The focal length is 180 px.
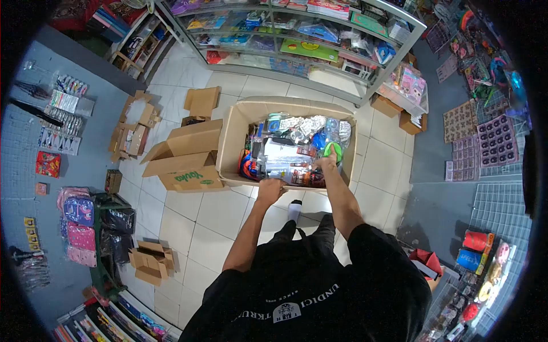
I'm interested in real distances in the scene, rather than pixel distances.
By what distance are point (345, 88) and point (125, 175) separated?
2.347 m

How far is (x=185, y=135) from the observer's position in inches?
43.56

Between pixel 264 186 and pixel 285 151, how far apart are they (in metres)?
0.225

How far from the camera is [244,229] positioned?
0.457m

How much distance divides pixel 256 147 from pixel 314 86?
0.854 m

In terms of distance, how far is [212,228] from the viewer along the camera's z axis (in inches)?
56.26

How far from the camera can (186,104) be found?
1474 mm

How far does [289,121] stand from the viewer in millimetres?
702

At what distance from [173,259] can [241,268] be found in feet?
4.830

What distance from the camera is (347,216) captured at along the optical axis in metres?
0.372

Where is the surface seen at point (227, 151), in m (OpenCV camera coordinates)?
(-0.154, -0.087, 0.652)

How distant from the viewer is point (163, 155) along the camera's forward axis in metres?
0.968

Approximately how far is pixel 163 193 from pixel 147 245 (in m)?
0.606

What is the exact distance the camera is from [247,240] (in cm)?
42.5

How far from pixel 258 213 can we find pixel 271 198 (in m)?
0.070

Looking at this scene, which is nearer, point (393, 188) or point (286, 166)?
point (286, 166)

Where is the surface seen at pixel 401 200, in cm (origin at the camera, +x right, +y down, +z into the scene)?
(121.4, 24.3, 124.7)

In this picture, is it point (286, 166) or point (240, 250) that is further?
point (286, 166)

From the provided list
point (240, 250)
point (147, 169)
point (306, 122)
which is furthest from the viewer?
point (147, 169)

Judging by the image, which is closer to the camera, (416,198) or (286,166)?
(286,166)

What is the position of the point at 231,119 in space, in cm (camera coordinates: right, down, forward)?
(-14.0, -20.7, 63.0)

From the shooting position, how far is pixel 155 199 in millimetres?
1477

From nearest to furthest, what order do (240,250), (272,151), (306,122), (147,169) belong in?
1. (240,250)
2. (306,122)
3. (272,151)
4. (147,169)
